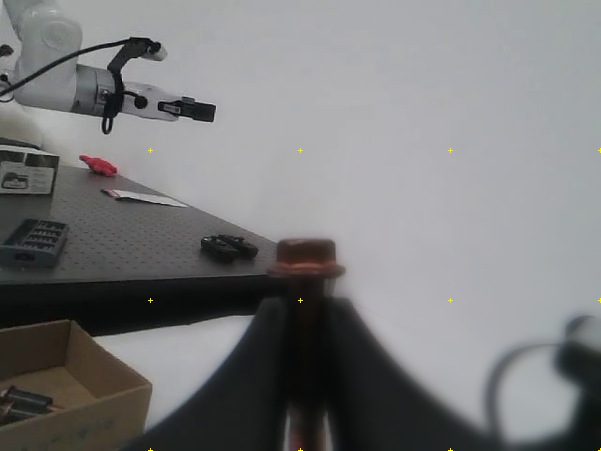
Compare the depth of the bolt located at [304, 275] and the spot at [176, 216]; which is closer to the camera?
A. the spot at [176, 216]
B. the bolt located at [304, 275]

B

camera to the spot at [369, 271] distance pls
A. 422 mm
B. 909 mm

B

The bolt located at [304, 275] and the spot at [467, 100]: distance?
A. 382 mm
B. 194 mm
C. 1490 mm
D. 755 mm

D

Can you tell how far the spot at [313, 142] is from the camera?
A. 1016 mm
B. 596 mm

A

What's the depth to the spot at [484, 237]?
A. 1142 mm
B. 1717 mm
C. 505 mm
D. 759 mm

D

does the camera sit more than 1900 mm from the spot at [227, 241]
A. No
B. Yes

A

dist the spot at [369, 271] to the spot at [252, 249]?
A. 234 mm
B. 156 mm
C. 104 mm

A

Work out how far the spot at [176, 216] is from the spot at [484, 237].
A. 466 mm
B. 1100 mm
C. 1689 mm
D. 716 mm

D

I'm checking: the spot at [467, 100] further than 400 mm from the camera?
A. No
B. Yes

B

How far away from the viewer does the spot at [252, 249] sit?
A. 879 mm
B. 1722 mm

A

